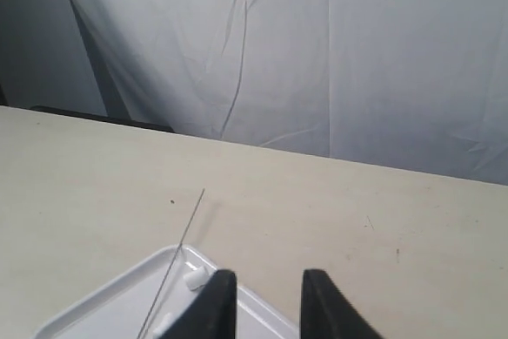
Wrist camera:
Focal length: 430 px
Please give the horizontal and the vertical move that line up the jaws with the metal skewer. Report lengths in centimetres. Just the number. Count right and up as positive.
-12, -21
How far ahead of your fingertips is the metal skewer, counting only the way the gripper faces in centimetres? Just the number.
26
